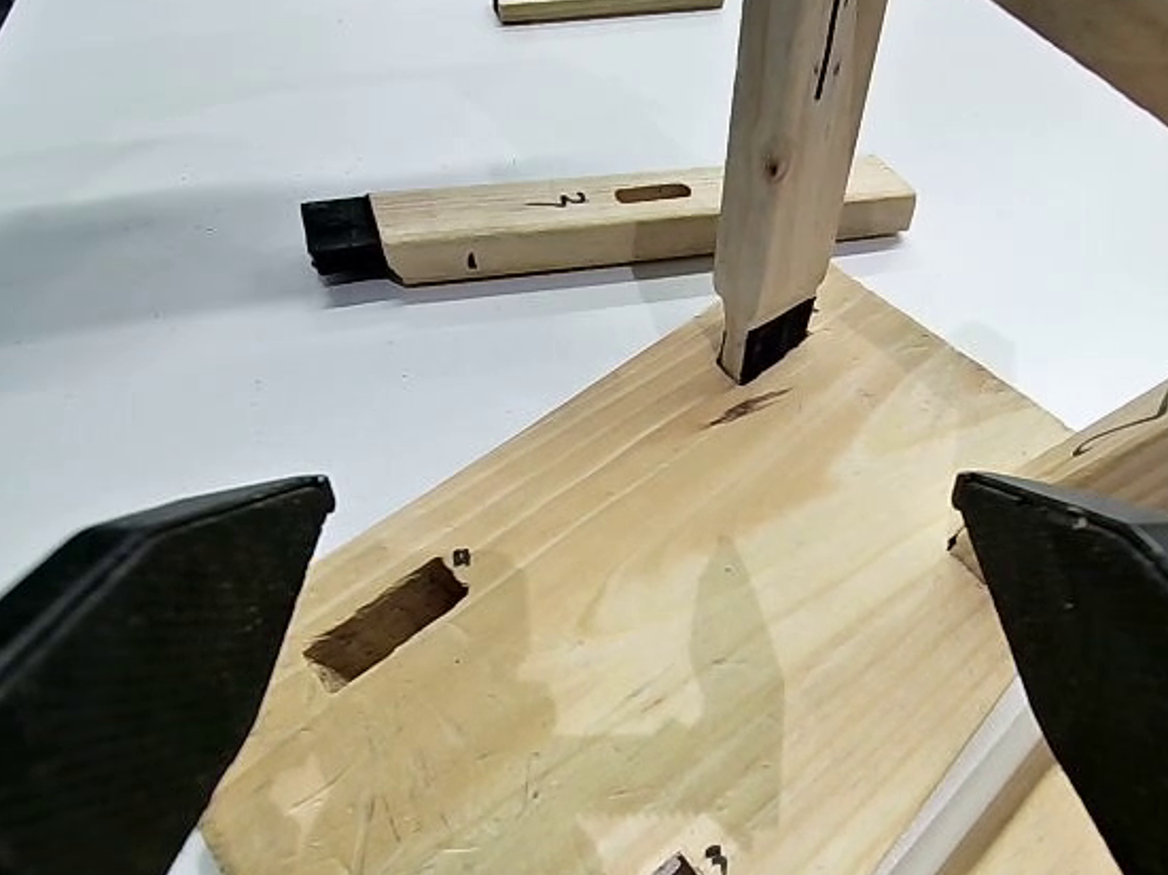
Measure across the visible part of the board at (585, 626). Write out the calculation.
Real size ≈ 14.4 cm
Opposite edges: (411, 505), (894, 843)
Size in pixels = √((894 − 411)² + (843 − 505)²) = 590 px
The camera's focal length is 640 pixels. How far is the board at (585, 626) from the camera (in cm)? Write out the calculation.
Depth = focal length × real size / size in pixels = 640 × 14.4 / 590 = 15.6 cm
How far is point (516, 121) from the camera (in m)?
0.329
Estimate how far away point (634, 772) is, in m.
0.142
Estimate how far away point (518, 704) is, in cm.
15.0
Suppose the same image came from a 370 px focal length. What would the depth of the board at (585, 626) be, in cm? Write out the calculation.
Depth = focal length × real size / size in pixels = 370 × 14.4 / 590 = 9.0 cm
